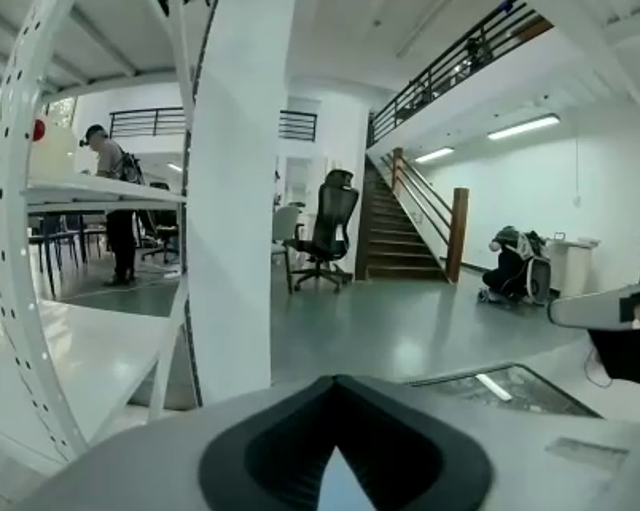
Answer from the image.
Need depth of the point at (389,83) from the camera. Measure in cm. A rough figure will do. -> 577 centimeters
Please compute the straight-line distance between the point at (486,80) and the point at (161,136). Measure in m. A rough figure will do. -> 7.24 meters
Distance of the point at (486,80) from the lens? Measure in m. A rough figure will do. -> 2.19 meters
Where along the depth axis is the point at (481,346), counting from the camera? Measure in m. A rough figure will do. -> 1.31 meters
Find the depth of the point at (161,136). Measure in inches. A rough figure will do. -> 217 inches
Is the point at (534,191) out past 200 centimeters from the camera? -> Yep
